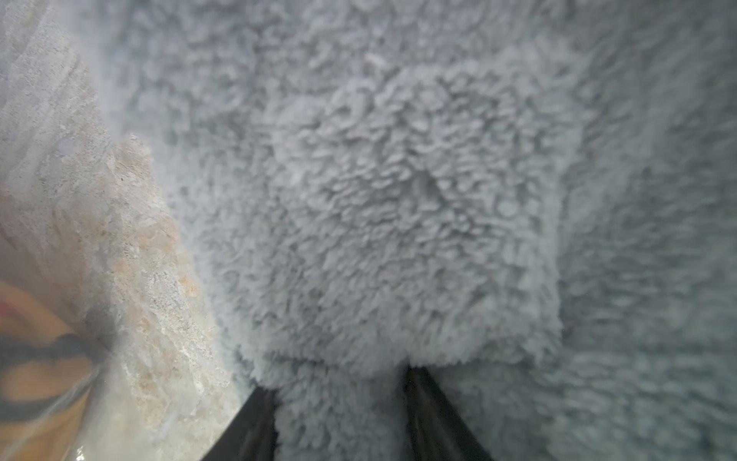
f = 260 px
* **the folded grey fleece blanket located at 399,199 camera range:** 0.06 m
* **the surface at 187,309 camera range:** 0.20 m
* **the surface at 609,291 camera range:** 0.06 m
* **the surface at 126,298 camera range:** 0.21 m
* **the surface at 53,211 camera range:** 0.23 m
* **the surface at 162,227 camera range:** 0.21 m
